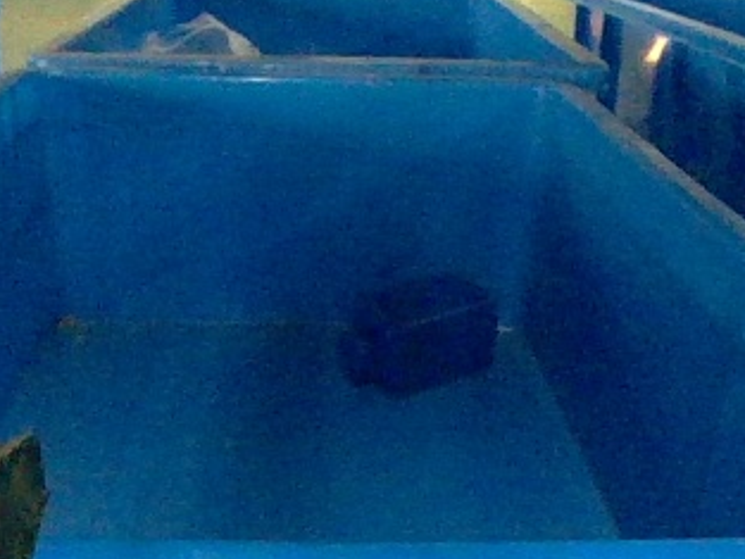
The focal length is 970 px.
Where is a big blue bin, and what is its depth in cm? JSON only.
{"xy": [417, 24], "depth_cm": 99.3}
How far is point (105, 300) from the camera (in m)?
0.588
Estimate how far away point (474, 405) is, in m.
0.515
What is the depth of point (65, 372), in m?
0.538
